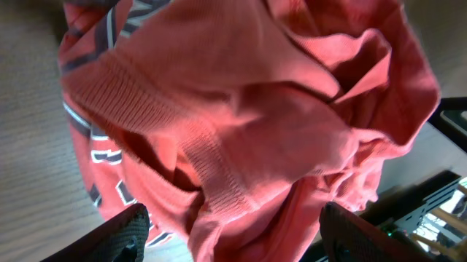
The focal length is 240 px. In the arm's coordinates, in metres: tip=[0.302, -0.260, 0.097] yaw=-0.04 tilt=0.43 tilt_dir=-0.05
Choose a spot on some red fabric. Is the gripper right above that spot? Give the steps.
Red fabric: pixel (258, 97)
Where the gripper would land: (219, 192)
Error right in the image ≈ 0.022 m
Error up in the image ≈ 0.040 m
Image right, in the arm's axes = (cos(yaw), sin(yaw)) = (cos(-0.04), sin(-0.04)) = (0.999, -0.040)
Image up, in the arm's axes = (-sin(yaw), cos(yaw)) = (0.040, 0.999)
Move = error right × image right + error up × image up = 0.022 × (0.999, -0.040) + 0.040 × (0.040, 0.999) = (0.024, 0.039) m
Goal = tip + move = (0.302, -0.260) + (0.024, 0.039) = (0.326, -0.221) m
Length of the move = √(0.024² + 0.039²) = 0.046 m
Lined up (within 0.02 m)? 0.046 ≥ 0.02, so no
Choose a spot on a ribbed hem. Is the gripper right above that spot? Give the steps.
Ribbed hem: pixel (107, 87)
Where the gripper would land: (219, 192)
Error right in the image ≈ -0.035 m
Error up in the image ≈ 0.052 m
Image right, in the arm's axes = (cos(yaw), sin(yaw)) = (cos(-0.04), sin(-0.04)) = (0.999, -0.040)
Image up, in the arm's axes = (-sin(yaw), cos(yaw)) = (0.040, 0.999)
Move = error right × image right + error up × image up = -0.035 × (0.999, -0.040) + 0.052 × (0.040, 0.999) = (-0.033, 0.053) m
Goal = tip + move = (0.302, -0.260) + (-0.033, 0.053) = (0.269, -0.207) m
Length of the move = √((-0.033)² + 0.053²) = 0.062 m
Lined up (within 0.02 m)? 0.062 ≥ 0.02, so no
